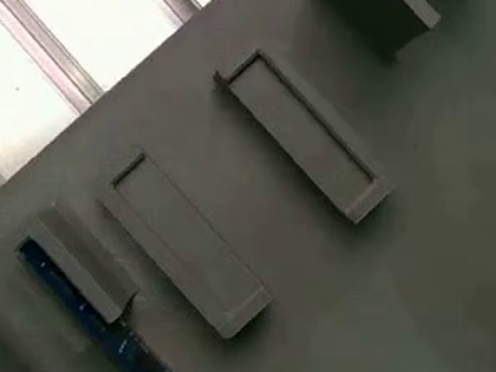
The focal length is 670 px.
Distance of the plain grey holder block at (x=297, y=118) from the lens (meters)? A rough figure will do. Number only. 0.19
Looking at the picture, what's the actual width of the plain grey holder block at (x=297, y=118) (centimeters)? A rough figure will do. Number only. 2
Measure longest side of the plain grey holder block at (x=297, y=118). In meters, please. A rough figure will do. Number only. 0.05
